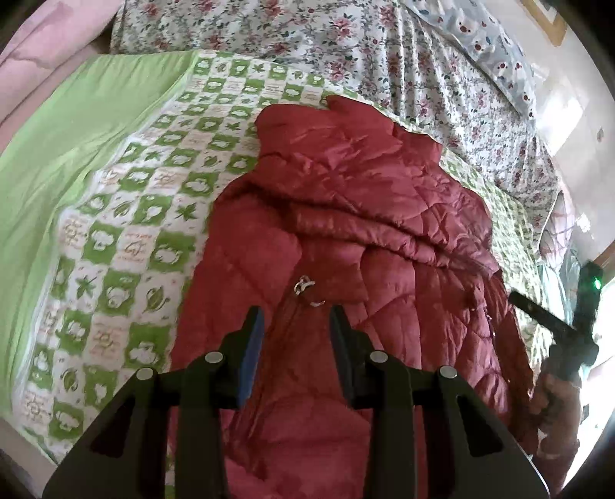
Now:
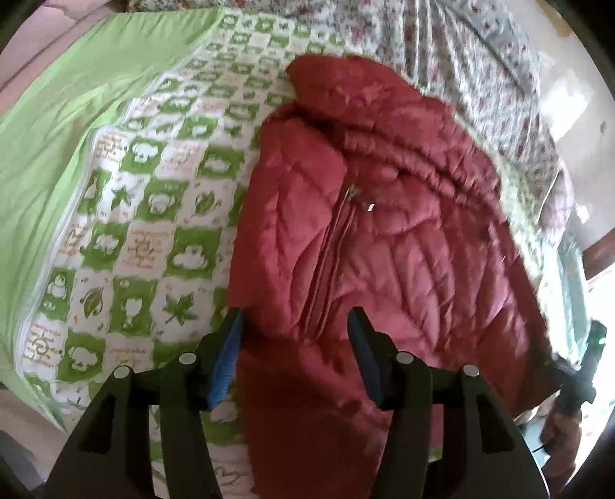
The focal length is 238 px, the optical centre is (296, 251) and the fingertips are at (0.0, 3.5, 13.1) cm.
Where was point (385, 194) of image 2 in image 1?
[341, 284]
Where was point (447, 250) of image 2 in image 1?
[418, 329]
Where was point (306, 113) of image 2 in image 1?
[260, 189]
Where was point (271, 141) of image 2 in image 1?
[218, 230]
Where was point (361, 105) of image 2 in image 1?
[323, 171]
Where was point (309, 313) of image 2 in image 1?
[239, 419]
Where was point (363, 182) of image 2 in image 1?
[318, 270]
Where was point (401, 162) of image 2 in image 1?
[366, 238]
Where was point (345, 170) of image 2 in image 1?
[298, 257]
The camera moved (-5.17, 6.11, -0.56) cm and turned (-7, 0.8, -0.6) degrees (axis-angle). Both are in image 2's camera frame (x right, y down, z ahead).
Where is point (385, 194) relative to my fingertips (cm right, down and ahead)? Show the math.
In image 1: (341, 284)
Lens distortion: too large to triangulate
Depth by eye ≈ 22.7 cm
Right of the camera ≈ 9.1 cm
Down from the camera ≈ -5.9 cm
Offset = (right, down, depth) - fingertips = (9.1, -5.9, 22.7) - (0.0, 3.5, 13.1) = (9.1, -9.4, 9.6) cm
Would closing now pinch that exact spot? no
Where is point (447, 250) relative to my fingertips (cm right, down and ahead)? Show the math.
In image 1: (418, 329)
Lens distortion: too large to triangulate
Depth by eye ≈ 24.8 cm
Right of the camera ≈ 18.4 cm
Down from the camera ≈ -0.2 cm
Offset = (right, down, depth) - fingertips = (18.4, -0.2, 24.8) - (0.0, 3.5, 13.1) = (18.4, -3.7, 11.7) cm
Would closing now pinch that exact spot? no
